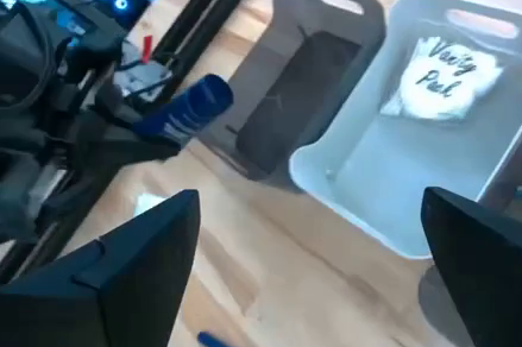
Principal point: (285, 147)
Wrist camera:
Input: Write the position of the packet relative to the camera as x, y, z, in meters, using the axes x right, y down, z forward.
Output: (0.131, -0.056, 0.335)
